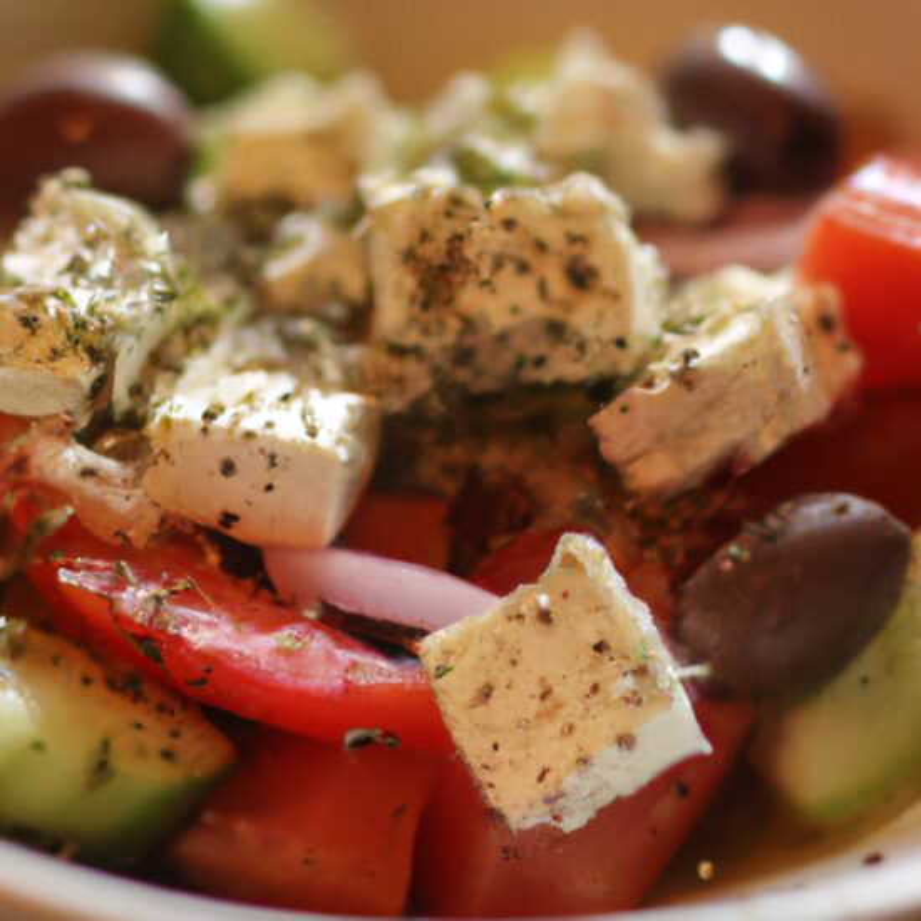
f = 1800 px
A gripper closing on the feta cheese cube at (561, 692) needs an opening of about 2.0 cm.
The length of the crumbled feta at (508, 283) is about 2.8 cm.
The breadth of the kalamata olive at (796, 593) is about 1.5 cm.
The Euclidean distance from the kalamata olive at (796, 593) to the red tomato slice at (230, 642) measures 5.0 cm.
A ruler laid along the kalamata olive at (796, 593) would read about 2.2 cm.
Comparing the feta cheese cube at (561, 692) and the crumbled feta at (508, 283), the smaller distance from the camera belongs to the feta cheese cube.
